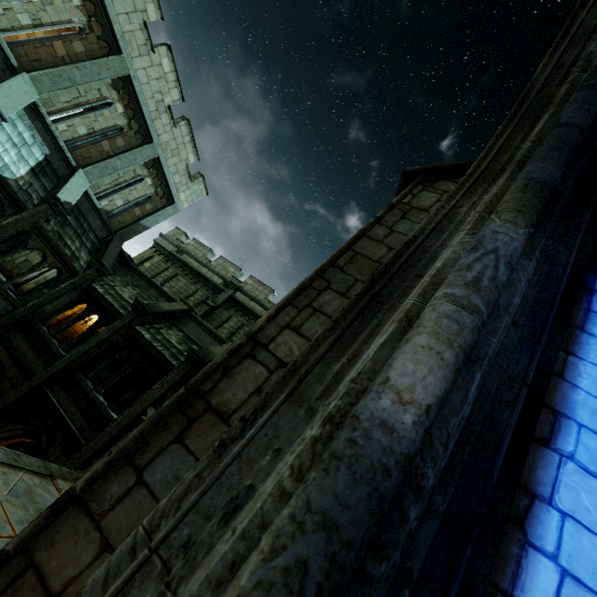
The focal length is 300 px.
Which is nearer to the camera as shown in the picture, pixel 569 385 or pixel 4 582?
pixel 4 582

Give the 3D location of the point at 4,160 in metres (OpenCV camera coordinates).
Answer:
(-9.39, -4.39, 9.52)

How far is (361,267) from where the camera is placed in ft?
11.2

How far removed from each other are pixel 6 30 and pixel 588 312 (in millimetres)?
15635

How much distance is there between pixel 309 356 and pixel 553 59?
2.50 meters

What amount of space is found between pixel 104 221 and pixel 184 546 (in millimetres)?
16412

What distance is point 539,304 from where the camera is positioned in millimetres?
1124

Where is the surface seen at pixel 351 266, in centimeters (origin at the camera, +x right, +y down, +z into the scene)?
(61, -37, 343)

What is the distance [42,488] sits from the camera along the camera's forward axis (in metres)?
3.41

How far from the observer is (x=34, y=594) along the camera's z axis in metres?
1.71

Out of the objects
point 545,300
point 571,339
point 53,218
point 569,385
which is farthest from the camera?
point 53,218

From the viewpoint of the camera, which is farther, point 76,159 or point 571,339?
point 76,159

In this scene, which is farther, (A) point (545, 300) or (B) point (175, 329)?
(B) point (175, 329)

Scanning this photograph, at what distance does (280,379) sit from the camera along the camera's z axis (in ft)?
3.18

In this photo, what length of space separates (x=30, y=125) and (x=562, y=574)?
15956mm

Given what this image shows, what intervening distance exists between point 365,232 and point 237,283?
16.3m

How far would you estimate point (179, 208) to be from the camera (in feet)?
54.4

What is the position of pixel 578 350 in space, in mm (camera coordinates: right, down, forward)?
(2570, 475, 2736)

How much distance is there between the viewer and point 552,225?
1.26 metres

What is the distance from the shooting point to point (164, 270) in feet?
67.1

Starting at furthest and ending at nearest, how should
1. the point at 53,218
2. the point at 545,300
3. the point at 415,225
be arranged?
the point at 53,218
the point at 415,225
the point at 545,300

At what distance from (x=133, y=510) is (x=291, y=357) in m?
1.51

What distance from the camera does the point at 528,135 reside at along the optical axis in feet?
5.69
